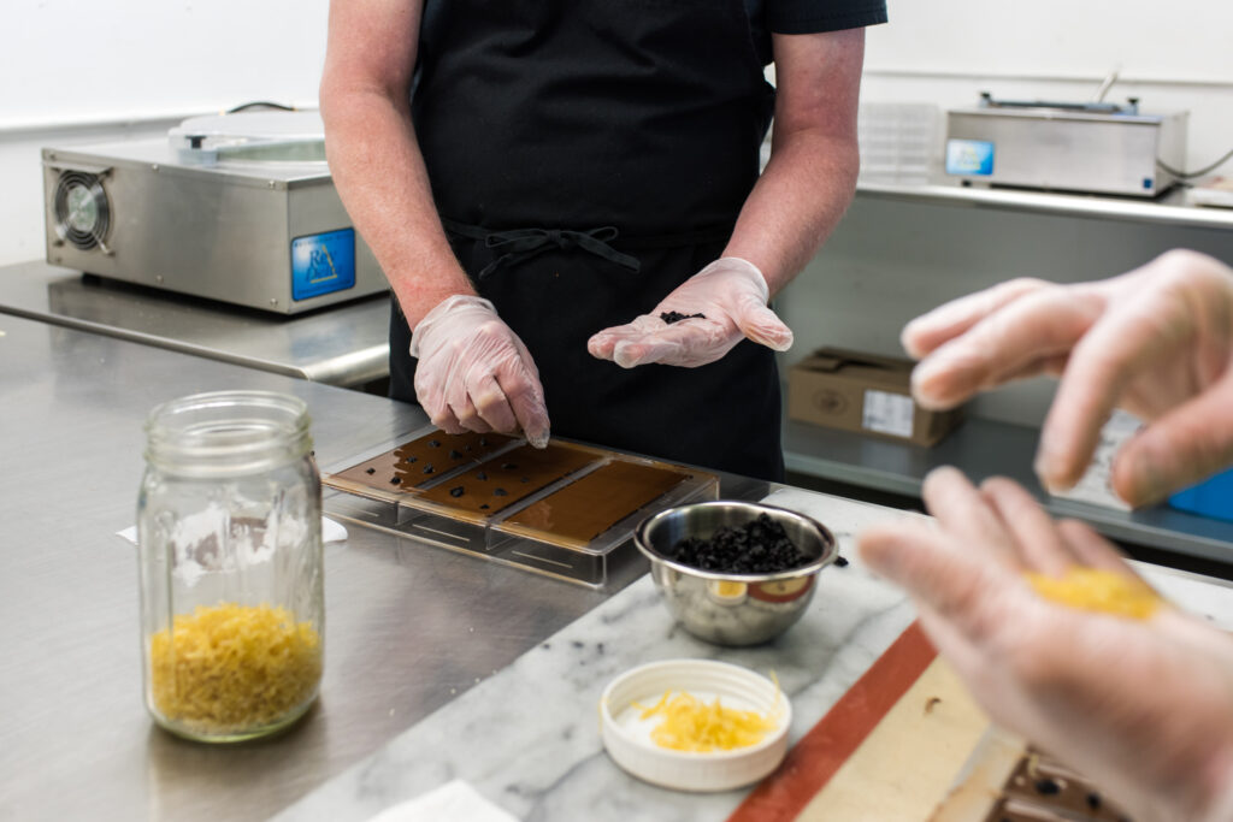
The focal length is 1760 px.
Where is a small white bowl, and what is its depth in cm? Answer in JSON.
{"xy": [706, 689], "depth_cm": 93.2}
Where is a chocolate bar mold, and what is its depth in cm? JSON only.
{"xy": [507, 520], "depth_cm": 110.5}
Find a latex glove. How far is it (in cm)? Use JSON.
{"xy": [698, 336], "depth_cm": 121.0}
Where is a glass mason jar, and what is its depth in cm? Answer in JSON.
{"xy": [231, 566], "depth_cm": 91.9}
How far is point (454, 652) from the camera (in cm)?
98.9
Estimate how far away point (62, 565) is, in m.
1.081
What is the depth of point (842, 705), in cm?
94.1
